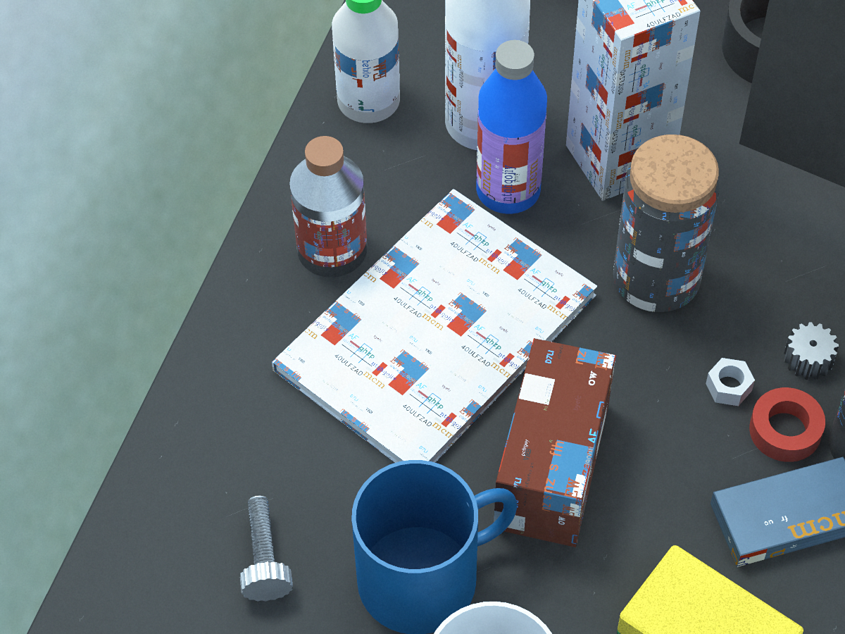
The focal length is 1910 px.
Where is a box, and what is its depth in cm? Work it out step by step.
Pixel: (783, 511)
Edges: (775, 474), (796, 550)
Span in pixels = √((796 - 775)² + (550 - 474)²) = 79 px
Physical span ≈ 6.0 cm
Depth = focal length × physical span / span in pixels = 1910 × 6.0 / 79 = 145.1 cm
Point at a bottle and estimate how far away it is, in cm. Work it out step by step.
Pixel: (329, 210)
Edges: (292, 210), (364, 203)
Span in pixels = √((364 - 292)² + (210 - 203)²) = 72 px
Physical span ≈ 5.8 cm
Depth = focal length × physical span / span in pixels = 1910 × 5.8 / 72 = 153.9 cm
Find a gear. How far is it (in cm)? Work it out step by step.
Pixel: (810, 351)
Edges: (802, 374), (819, 323)
Span in pixels = √((819 - 802)² + (374 - 323)²) = 54 px
Physical span ≈ 4.4 cm
Depth = focal length × physical span / span in pixels = 1910 × 4.4 / 54 = 155.6 cm
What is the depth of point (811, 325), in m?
1.537
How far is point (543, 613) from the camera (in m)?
1.428
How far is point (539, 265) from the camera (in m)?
1.583
